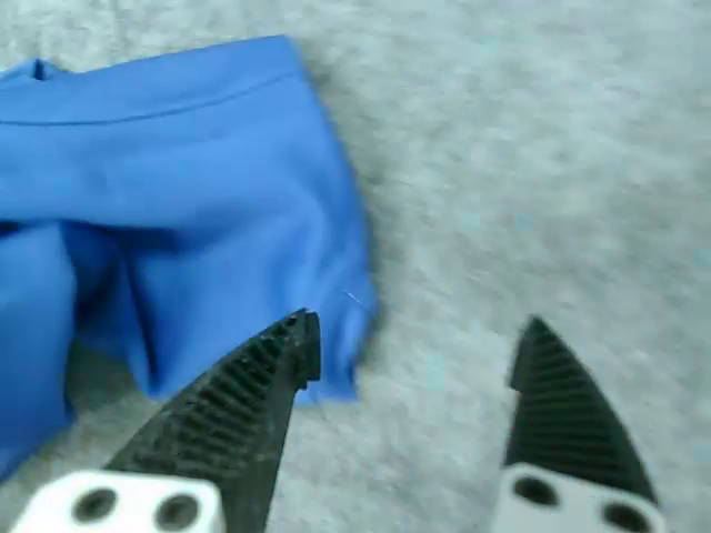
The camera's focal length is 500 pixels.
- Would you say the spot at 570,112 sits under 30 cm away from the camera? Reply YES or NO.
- YES
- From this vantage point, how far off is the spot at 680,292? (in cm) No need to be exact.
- 20 cm
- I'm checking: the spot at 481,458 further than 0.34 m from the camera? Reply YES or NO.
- NO
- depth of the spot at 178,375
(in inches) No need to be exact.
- 9 in
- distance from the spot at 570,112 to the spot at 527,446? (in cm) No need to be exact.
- 15 cm
